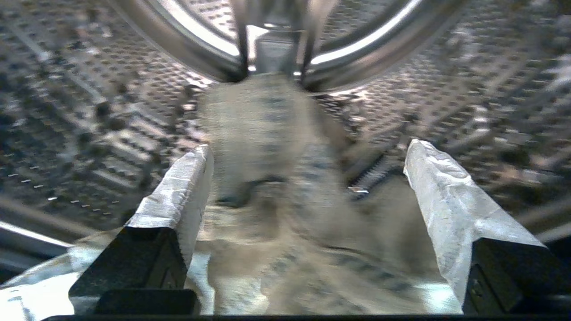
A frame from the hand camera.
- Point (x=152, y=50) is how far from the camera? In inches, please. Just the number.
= 18.4
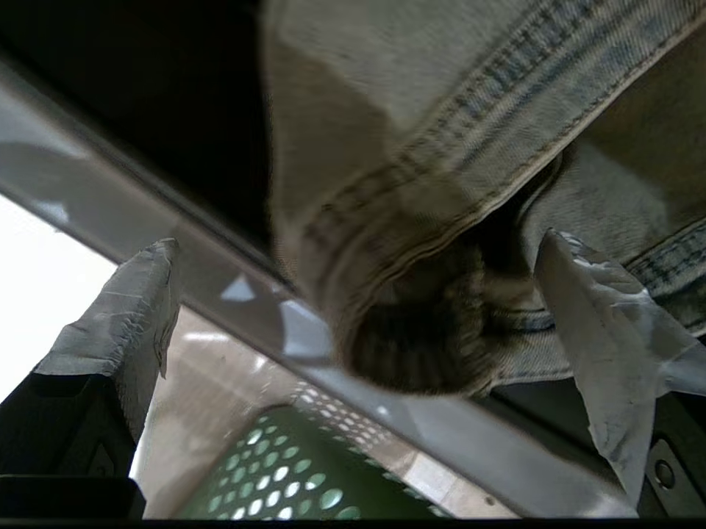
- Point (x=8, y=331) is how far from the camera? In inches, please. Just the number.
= 16.9
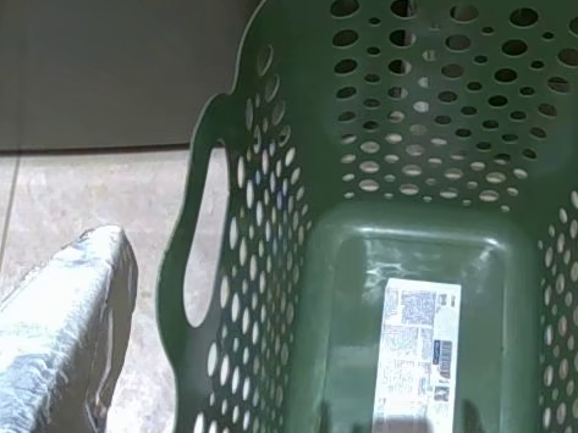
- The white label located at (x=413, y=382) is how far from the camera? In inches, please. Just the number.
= 27.7
